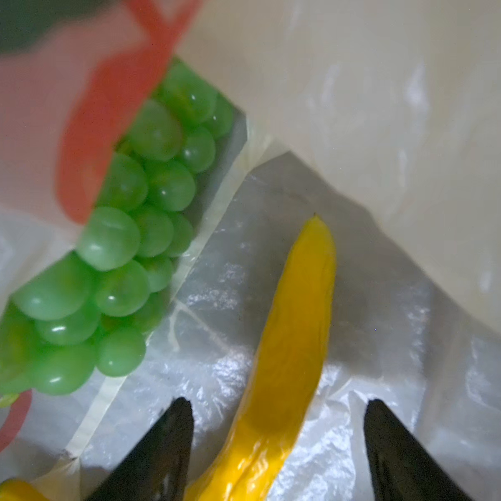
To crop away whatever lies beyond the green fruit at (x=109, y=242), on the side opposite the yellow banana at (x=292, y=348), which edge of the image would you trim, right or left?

left

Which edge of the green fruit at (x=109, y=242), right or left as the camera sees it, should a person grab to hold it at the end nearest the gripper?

right

